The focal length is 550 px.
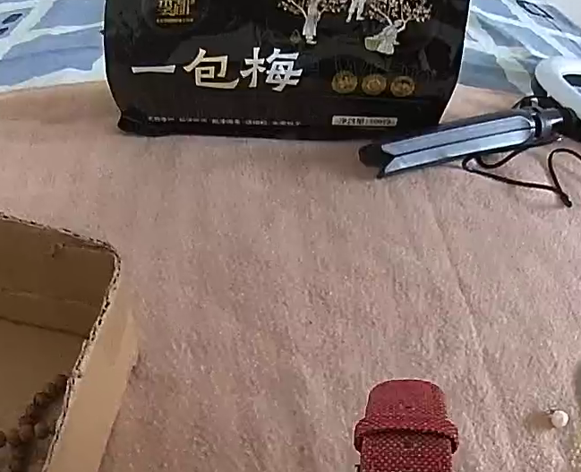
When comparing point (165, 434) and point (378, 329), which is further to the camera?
point (378, 329)

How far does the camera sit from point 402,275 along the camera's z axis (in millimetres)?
302

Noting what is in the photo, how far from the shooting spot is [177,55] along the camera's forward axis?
1.139 ft

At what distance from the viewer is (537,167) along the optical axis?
41.0 cm

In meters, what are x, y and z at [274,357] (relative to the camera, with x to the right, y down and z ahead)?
(-0.008, 0.056, 0.254)

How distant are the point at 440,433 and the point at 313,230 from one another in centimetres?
22.5

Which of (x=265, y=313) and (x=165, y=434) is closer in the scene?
(x=165, y=434)

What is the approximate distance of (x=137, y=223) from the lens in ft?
1.041

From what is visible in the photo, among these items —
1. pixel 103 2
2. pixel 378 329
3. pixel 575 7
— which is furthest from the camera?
pixel 575 7

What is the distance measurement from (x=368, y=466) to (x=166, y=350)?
17.0cm

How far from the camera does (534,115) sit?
1.408 feet

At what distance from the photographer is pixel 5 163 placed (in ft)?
1.170

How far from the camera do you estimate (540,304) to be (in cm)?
29.5

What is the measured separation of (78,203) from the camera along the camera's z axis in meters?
0.328

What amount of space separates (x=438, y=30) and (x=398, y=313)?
0.198 metres

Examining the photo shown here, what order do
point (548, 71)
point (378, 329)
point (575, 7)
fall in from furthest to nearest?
point (575, 7)
point (548, 71)
point (378, 329)

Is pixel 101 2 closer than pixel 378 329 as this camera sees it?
No

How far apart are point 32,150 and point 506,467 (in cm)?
36.4

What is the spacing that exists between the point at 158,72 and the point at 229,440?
0.243 metres

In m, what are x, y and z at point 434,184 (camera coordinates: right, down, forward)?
(0.097, -0.037, 0.371)

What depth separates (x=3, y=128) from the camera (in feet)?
1.268

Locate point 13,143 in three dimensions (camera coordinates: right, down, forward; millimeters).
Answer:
(-207, -77, 374)

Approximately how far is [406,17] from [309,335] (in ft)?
0.724
